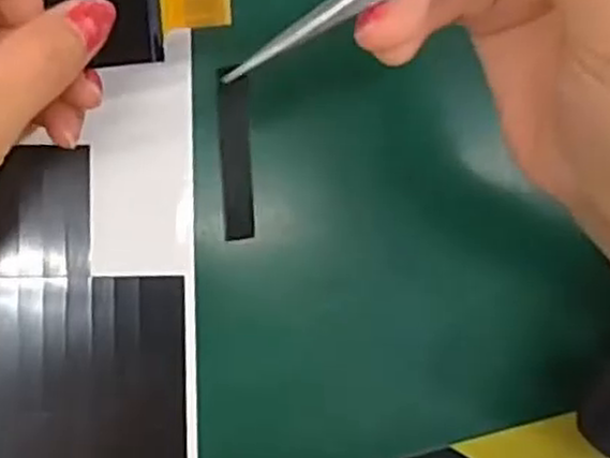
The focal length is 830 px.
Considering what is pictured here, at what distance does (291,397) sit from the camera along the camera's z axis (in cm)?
34.2

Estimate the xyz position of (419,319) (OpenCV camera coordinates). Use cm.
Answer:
(4.3, 3.4, 33.4)

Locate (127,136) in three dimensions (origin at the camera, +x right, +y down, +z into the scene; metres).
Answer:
(-0.062, -0.032, 0.278)

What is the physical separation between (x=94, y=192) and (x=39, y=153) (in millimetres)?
45

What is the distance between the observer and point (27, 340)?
1.001ft

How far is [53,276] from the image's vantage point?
30.8cm

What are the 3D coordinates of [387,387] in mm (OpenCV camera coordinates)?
(30, 61, 335)

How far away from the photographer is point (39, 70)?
20.0 cm

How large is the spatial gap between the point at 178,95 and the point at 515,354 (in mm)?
153

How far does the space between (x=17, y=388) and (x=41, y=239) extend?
0.185 feet

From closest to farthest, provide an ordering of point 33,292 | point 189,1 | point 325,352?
point 189,1
point 33,292
point 325,352

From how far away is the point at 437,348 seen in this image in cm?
33.0

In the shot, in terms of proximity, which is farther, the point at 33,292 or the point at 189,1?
the point at 33,292

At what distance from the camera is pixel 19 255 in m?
0.305

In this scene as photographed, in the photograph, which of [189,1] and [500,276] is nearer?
[189,1]

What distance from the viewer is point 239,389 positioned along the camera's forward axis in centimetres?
34.5

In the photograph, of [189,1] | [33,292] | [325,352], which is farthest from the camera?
[325,352]

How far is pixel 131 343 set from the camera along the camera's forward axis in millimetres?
315

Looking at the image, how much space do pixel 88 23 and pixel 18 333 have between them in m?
0.142

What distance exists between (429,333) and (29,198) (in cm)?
16.3

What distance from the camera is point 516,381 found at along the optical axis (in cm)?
31.6

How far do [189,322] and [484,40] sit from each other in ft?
0.426
